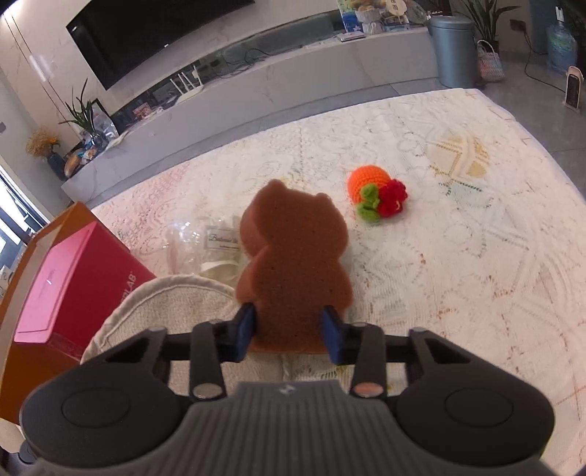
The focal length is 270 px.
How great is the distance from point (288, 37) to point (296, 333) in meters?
1.789

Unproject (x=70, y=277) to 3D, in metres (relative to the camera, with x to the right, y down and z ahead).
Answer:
(-0.166, 0.023, 0.159)

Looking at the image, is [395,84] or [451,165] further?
[395,84]

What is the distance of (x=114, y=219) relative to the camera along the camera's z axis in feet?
1.515

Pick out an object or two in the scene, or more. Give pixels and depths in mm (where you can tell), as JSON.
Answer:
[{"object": "brown bear-shaped sponge", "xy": [293, 263], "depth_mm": 136}, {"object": "cream lace tablecloth", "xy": [457, 256]}, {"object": "orange crochet toy", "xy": [370, 186], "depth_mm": 216}]

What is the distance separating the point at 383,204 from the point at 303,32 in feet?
5.454

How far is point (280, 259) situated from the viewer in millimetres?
136

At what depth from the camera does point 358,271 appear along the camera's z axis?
214 millimetres

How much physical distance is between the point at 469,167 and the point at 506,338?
180 millimetres

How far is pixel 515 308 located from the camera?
0.471 feet

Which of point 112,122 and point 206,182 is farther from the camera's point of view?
point 112,122

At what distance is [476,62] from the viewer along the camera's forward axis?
924mm

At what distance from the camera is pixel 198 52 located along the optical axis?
136.7cm

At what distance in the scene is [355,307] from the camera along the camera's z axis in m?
0.196

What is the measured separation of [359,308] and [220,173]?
29.8cm

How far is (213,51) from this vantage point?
1.370 meters

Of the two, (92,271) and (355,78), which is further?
(355,78)

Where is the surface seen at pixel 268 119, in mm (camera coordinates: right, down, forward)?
(-117, -723, 1453)
